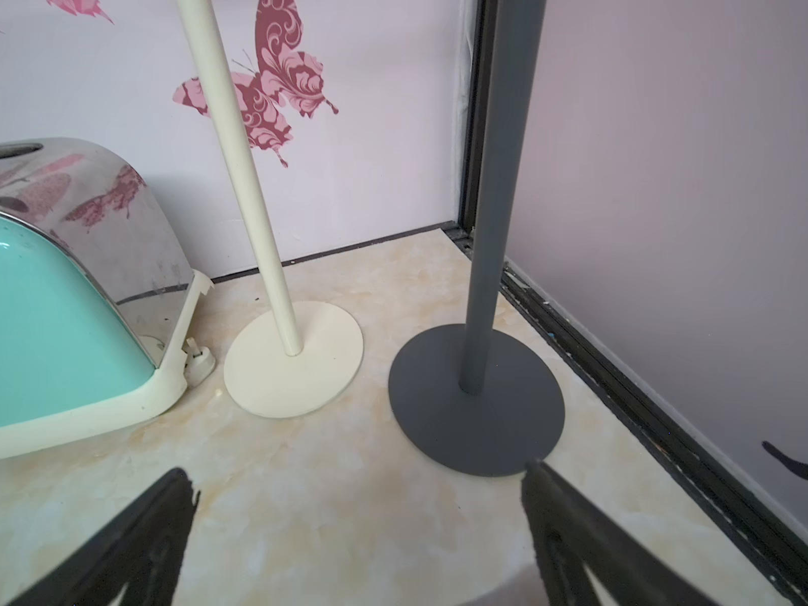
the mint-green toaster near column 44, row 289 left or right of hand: left
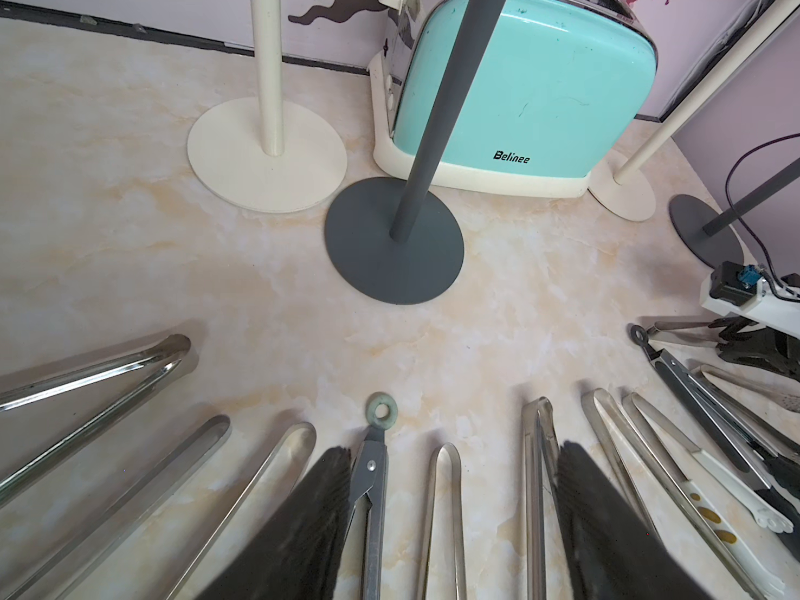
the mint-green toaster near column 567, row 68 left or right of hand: right
